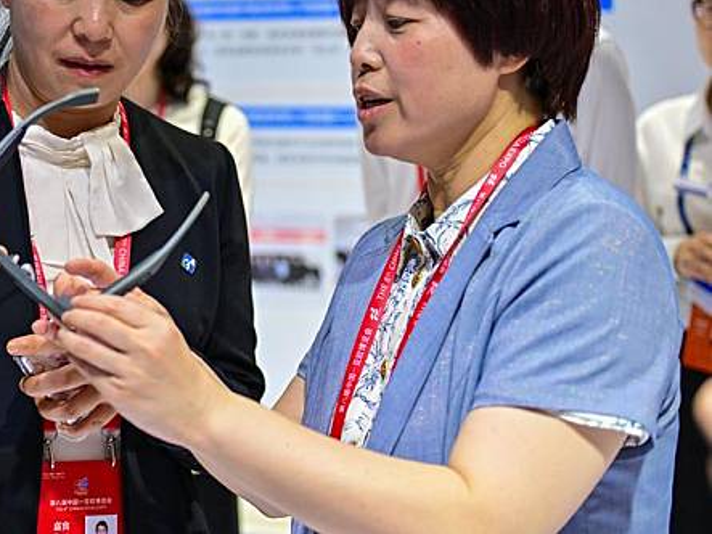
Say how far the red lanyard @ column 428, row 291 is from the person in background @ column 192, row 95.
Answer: 1.43 meters
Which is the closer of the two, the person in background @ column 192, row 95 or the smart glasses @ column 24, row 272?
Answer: The smart glasses
